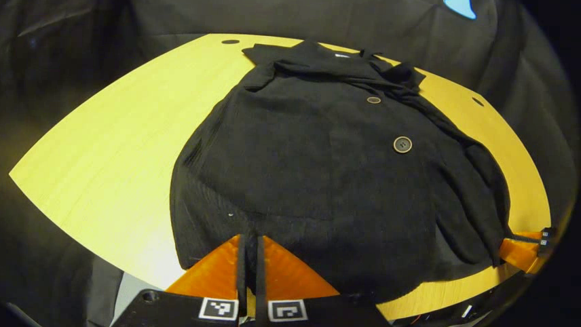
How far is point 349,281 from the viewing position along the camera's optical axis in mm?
125

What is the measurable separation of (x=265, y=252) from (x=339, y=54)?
48.9cm

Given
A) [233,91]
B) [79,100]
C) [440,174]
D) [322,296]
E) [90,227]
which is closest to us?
[322,296]

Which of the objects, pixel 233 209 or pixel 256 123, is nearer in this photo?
pixel 233 209

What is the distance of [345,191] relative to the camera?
18.0 centimetres

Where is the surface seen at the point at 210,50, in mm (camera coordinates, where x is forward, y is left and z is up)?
(438, 188, 319)

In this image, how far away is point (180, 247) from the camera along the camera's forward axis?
12.4 cm

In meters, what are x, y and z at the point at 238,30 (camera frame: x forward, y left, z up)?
(0.619, 0.167, 0.545)

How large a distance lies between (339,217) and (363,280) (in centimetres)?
6.0

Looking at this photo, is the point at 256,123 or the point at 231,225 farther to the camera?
the point at 256,123

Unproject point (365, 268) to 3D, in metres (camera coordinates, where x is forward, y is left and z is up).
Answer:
(0.132, -0.057, -0.085)

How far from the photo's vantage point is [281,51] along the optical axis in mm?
405

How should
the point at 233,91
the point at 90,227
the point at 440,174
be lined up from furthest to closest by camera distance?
1. the point at 233,91
2. the point at 440,174
3. the point at 90,227

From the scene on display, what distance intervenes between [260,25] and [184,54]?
0.351 meters

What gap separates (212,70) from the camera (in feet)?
1.129

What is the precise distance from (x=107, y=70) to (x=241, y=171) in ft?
2.797

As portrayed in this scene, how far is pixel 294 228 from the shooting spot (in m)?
0.151

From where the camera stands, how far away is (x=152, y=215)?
0.142m

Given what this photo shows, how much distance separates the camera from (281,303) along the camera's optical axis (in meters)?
0.067

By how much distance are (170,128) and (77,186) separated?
0.134 meters

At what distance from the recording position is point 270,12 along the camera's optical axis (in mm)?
558

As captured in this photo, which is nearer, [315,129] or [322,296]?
[322,296]

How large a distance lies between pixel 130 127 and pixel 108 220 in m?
0.144
